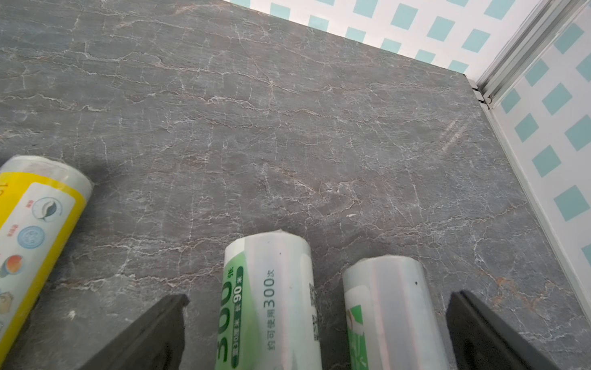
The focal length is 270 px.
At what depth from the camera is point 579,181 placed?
0.292 meters

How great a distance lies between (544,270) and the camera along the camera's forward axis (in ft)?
0.750

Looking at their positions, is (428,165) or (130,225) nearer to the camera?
(130,225)

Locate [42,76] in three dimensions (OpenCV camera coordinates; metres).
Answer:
(-0.209, -0.084, 0.233)

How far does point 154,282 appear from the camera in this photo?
0.550 feet

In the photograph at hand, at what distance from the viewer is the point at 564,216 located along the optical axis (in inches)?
11.90

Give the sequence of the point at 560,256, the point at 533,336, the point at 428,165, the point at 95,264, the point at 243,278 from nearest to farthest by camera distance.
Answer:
the point at 243,278, the point at 95,264, the point at 533,336, the point at 428,165, the point at 560,256

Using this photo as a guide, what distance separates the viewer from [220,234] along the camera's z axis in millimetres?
191

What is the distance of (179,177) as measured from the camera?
20.8cm

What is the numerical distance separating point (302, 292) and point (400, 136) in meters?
0.211

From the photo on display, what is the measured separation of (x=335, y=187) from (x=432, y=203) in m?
0.094

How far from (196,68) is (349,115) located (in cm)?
16.6

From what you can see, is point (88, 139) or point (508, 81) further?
point (508, 81)

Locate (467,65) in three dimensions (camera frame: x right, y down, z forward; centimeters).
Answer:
(28.8, -18.6, 42.1)

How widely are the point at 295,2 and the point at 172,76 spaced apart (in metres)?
0.231

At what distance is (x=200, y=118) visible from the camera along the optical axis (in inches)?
9.59

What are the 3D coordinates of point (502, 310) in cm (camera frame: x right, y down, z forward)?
(15.5, 8.7, 20.0)

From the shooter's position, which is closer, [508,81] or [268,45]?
[268,45]

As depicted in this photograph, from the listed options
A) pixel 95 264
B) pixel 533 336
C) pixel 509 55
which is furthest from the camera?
pixel 509 55

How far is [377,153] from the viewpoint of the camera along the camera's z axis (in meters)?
0.265

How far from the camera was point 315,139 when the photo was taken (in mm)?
258

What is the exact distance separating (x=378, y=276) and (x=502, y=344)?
9.5cm

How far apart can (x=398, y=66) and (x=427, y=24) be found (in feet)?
0.283
